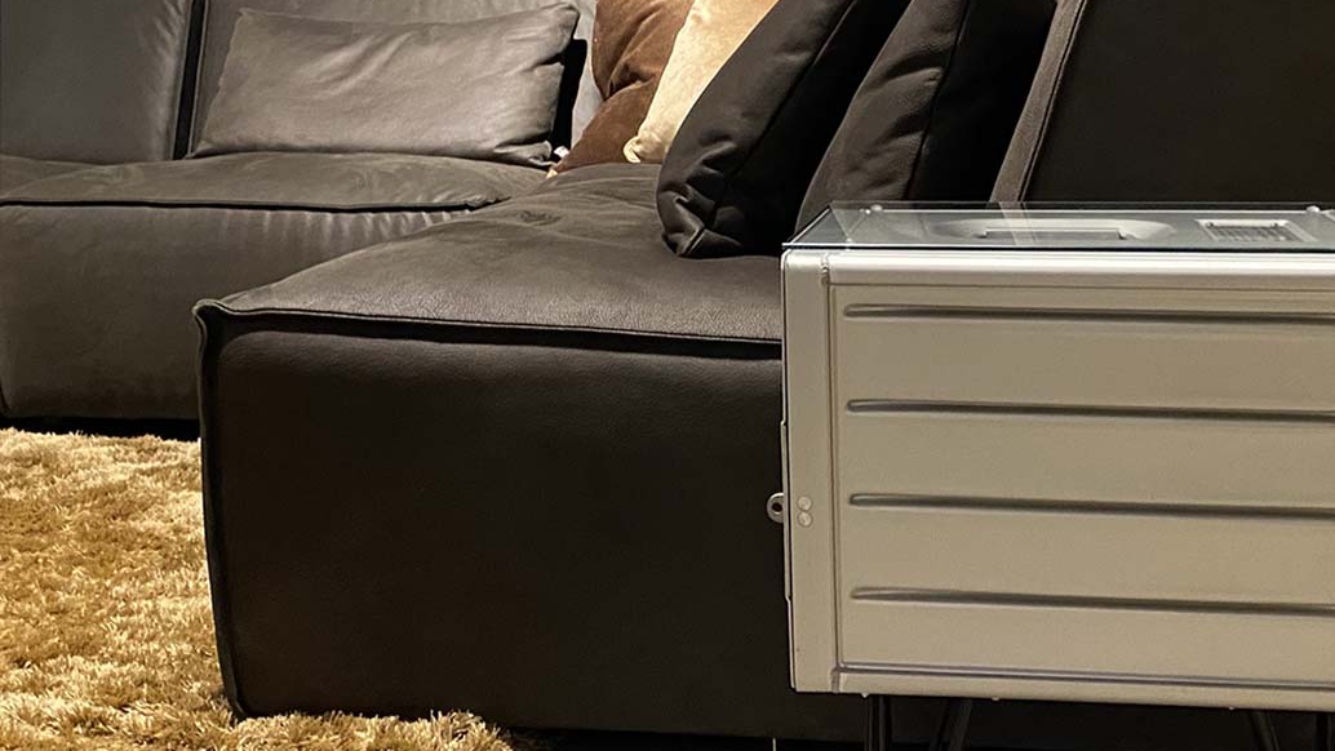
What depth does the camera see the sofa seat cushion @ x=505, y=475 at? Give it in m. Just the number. 2.37
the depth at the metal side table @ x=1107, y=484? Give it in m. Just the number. 1.93
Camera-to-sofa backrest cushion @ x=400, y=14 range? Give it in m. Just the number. 4.09
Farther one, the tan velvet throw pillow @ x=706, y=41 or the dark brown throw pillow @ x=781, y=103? tan velvet throw pillow
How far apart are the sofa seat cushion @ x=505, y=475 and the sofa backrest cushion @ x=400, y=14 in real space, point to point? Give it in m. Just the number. 1.85
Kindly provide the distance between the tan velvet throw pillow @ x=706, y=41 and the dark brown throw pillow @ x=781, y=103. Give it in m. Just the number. 1.00
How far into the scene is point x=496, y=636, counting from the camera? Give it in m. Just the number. 2.39
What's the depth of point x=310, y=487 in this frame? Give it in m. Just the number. 2.39
